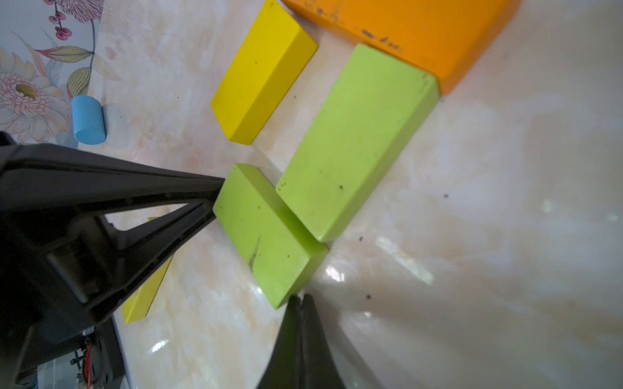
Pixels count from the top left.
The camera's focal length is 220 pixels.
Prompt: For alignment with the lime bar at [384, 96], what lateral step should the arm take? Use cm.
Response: 2.5cm right.

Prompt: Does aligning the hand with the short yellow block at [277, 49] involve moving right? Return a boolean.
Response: False

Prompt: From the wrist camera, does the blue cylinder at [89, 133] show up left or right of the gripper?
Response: Left.

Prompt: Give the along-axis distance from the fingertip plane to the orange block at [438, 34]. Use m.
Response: 0.011m.

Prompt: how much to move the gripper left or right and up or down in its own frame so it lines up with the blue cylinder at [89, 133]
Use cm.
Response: 27.6cm left and 2.3cm up.

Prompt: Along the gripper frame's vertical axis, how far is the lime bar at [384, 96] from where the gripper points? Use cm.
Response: 8.1cm up.

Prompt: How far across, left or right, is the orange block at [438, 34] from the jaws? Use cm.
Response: 3.7cm right.

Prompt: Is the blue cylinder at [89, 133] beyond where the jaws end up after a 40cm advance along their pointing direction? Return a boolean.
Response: False

